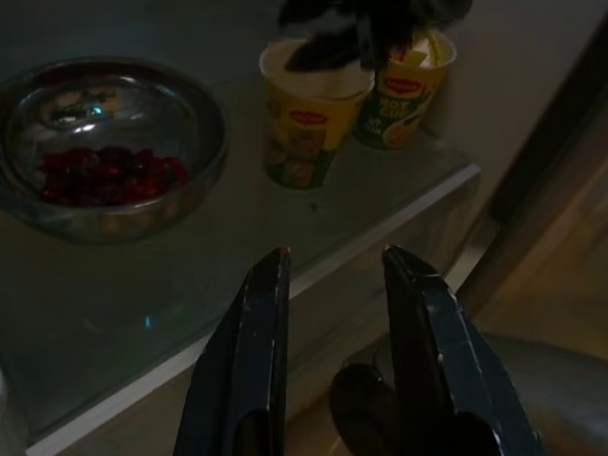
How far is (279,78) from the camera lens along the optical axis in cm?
37.8

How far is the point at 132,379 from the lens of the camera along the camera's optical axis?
1.073 feet

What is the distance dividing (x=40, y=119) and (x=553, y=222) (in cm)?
50.4

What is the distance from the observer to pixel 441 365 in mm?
72

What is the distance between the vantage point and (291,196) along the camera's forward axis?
0.47m

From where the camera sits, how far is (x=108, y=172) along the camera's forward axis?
1.265ft

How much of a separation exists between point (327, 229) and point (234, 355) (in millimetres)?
373

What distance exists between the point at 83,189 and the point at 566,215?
0.46 m

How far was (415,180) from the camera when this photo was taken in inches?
19.67

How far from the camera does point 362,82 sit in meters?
0.39

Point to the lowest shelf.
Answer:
[224,275]

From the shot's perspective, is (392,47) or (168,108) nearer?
(392,47)

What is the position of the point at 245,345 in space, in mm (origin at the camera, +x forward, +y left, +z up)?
(75, 9, -18)

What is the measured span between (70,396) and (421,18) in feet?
1.04

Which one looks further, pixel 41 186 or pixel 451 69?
pixel 451 69

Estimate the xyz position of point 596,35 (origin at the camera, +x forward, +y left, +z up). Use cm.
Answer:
(39.3, -24.5, 16.2)

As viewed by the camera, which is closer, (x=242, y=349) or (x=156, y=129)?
(x=242, y=349)

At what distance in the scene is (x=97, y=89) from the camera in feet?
1.31
